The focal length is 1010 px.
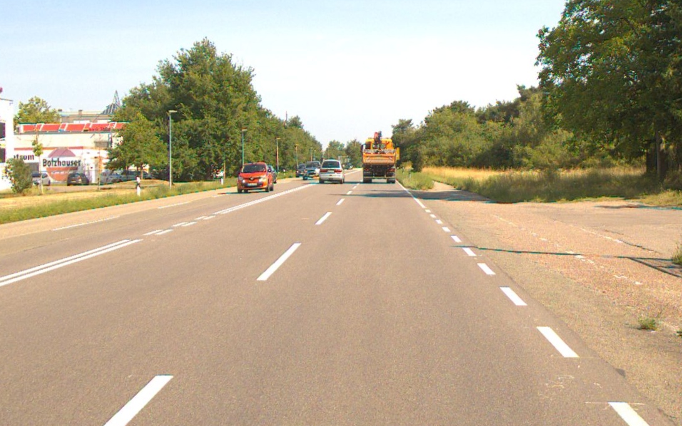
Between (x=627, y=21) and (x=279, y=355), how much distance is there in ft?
133

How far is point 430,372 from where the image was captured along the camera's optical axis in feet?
24.3

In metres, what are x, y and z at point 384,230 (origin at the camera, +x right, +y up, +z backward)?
(0.99, -0.37, -22.73)

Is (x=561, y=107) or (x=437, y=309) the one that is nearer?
(x=437, y=309)

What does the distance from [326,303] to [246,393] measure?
427 cm

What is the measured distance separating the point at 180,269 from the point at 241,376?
742 centimetres

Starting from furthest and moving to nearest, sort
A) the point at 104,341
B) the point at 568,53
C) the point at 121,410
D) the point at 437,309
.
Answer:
1. the point at 568,53
2. the point at 437,309
3. the point at 104,341
4. the point at 121,410

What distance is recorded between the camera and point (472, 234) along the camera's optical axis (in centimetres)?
2171

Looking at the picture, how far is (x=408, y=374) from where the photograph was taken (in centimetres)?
745

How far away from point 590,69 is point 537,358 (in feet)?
128

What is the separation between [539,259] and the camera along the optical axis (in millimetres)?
16795

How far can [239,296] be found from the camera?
1168 centimetres

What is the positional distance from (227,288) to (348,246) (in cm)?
627

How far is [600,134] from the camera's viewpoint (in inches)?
1813

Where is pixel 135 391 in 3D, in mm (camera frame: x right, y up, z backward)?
(-1381, -1150, -7005)

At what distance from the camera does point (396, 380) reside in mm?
7212

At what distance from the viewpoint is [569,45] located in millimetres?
43097

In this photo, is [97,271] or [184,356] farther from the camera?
[97,271]

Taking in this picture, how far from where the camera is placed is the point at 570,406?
637 centimetres

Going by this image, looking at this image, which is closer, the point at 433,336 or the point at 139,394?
the point at 139,394

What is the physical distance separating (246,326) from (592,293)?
16.0 feet

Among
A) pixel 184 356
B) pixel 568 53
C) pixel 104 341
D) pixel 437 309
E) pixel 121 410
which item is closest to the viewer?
pixel 121 410

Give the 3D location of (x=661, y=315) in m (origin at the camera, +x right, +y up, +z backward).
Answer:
(3.39, -1.04, -10.56)
